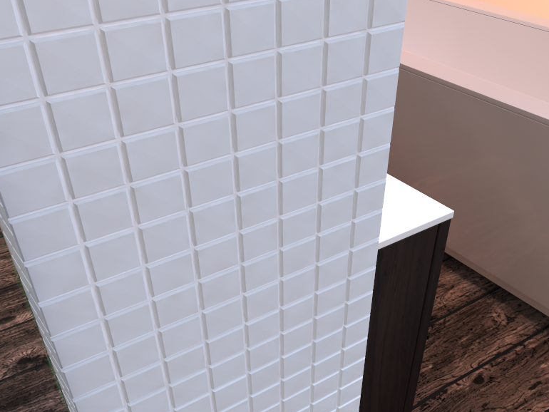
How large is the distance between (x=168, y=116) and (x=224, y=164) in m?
0.03

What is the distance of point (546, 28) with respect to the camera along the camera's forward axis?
88.8 inches

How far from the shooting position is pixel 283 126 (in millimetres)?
244

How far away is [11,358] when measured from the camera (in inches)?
8.2

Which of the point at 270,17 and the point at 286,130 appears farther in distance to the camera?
the point at 286,130

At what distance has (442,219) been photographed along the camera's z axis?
0.81 meters

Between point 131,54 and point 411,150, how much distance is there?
1899 millimetres

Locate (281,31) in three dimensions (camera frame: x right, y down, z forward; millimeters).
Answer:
(2, -61, 223)

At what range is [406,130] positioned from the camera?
2.01 metres

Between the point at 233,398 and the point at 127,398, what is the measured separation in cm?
6

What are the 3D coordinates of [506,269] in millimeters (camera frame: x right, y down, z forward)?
(703, 193, 1889)

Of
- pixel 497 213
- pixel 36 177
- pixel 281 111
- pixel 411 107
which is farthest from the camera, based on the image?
pixel 411 107

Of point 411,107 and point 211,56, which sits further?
point 411,107

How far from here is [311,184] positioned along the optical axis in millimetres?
269

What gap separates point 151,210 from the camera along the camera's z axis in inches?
9.0

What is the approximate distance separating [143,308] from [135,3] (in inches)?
4.7

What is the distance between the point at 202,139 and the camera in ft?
0.74

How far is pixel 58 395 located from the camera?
0.75 feet

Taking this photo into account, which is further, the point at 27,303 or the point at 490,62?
the point at 490,62

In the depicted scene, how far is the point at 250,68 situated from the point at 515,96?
5.32ft

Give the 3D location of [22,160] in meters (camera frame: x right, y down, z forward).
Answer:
(-0.08, -0.01, 0.19)

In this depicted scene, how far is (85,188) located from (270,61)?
78mm

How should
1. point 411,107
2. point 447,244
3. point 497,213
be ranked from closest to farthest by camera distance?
point 497,213 → point 411,107 → point 447,244
